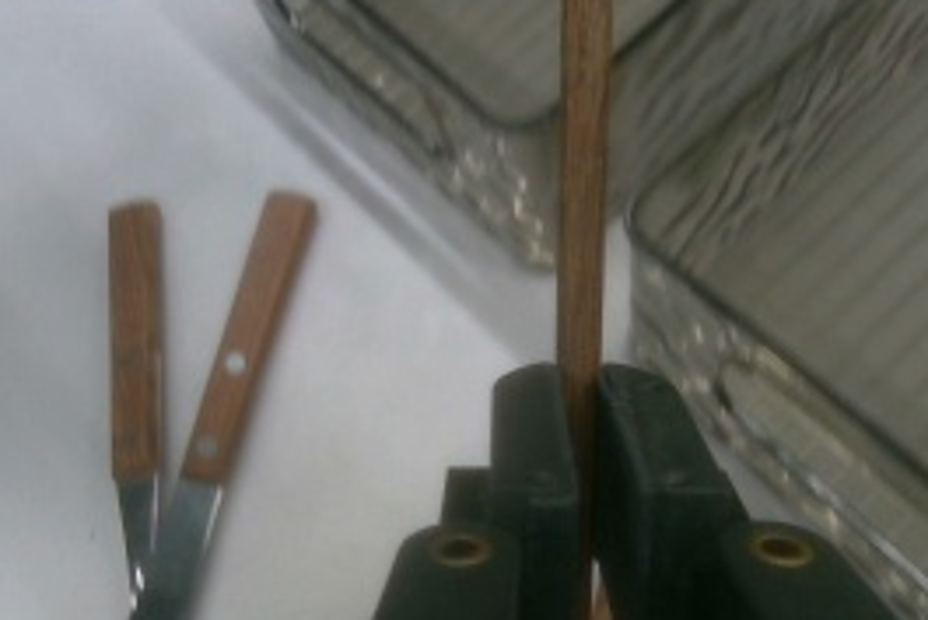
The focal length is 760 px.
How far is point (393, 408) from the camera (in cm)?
23.3
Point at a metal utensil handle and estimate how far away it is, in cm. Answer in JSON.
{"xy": [285, 222], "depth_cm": 24.8}
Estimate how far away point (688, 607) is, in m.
0.073
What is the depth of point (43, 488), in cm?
23.7
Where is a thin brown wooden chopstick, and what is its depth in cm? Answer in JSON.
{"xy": [590, 152], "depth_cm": 8.3}
